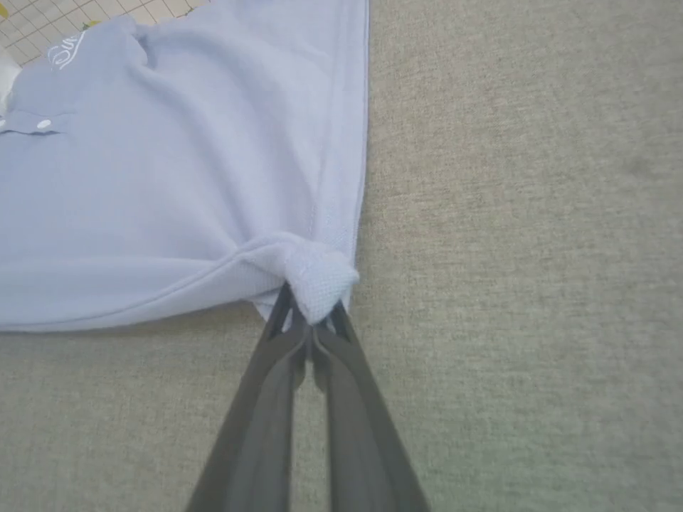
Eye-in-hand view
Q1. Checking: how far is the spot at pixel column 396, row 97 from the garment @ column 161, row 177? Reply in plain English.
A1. The spot at pixel column 396, row 97 and the garment @ column 161, row 177 sit about 13.9 cm from each other.

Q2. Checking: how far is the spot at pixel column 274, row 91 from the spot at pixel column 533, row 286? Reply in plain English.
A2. The spot at pixel column 274, row 91 and the spot at pixel column 533, row 286 sit about 15.9 cm from each other.

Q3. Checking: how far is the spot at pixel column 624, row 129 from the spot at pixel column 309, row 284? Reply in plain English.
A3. The spot at pixel column 624, row 129 and the spot at pixel column 309, row 284 sit about 14.6 cm from each other.

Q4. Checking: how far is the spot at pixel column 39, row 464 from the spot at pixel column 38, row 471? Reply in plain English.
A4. The spot at pixel column 39, row 464 and the spot at pixel column 38, row 471 sit about 0.3 cm from each other.

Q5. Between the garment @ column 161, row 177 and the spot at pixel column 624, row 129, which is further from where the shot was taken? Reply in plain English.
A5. Of the spot at pixel column 624, row 129 and the garment @ column 161, row 177, the camera is farther from the garment @ column 161, row 177.

